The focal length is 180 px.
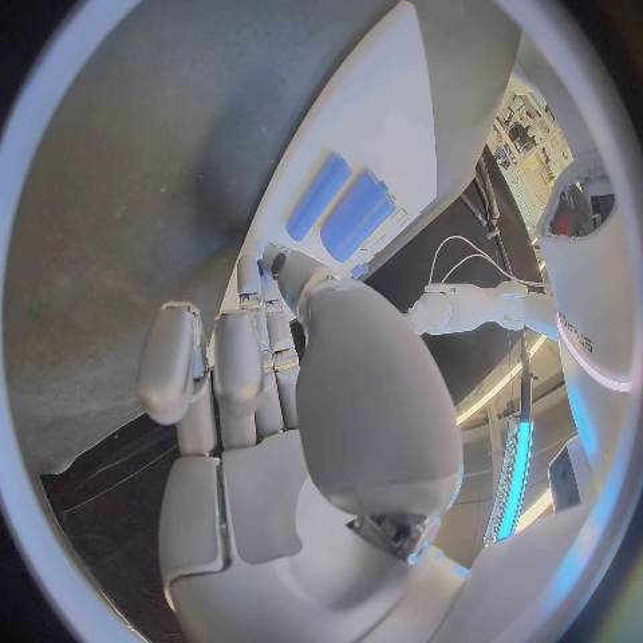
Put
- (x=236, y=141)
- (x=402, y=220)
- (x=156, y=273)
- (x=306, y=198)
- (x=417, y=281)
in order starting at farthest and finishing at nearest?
(x=417, y=281) > (x=402, y=220) > (x=306, y=198) > (x=156, y=273) > (x=236, y=141)

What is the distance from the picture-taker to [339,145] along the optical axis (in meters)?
0.081

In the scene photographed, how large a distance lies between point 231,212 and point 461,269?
863 millimetres

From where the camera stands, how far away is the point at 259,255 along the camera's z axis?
129 mm

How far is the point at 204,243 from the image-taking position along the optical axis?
8.9 cm

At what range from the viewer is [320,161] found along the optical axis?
0.086 meters

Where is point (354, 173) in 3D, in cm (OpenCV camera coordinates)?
(2.8, -8.4, 11.0)

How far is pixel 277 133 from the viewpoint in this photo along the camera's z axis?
0.208ft

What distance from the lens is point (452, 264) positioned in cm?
62.5

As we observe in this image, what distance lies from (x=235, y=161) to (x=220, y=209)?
2.4 centimetres

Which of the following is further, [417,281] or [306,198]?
[417,281]

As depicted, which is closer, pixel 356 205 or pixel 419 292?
pixel 356 205

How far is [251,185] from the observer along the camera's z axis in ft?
0.263

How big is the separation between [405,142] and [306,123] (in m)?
0.090

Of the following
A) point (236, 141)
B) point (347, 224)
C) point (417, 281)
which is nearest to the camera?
point (236, 141)

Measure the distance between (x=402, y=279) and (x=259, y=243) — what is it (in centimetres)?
77.5

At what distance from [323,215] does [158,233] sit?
11.2 cm

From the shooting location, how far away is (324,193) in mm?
95

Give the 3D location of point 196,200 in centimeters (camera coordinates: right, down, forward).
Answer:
(-5.3, -4.3, 6.4)

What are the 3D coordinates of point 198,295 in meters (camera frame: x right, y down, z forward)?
(-0.090, -0.016, 0.123)

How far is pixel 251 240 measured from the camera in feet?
0.364

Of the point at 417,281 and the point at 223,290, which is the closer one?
the point at 223,290

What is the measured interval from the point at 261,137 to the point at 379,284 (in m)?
0.825
